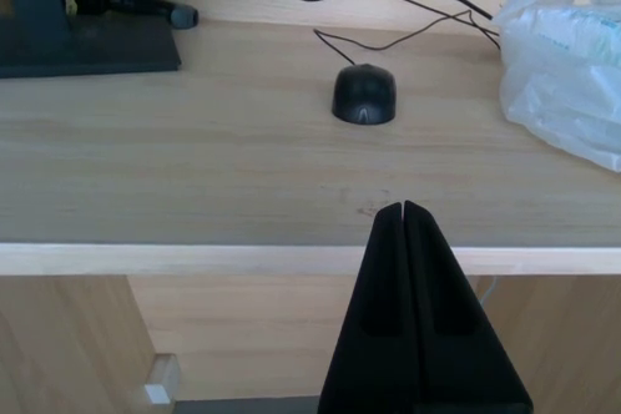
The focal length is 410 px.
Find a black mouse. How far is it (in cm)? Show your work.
Location: (364, 99)
Edge pixels: (334, 94), (395, 94)
Span in the image = 395 - 334 = 61 px
Actual span ≈ 5.1 cm
Distance from the camera = focal length * actual span / span in the image = 410 * 5.1 / 61 = 34.3 cm
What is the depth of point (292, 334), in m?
0.952
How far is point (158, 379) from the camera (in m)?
0.890
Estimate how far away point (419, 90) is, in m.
0.389
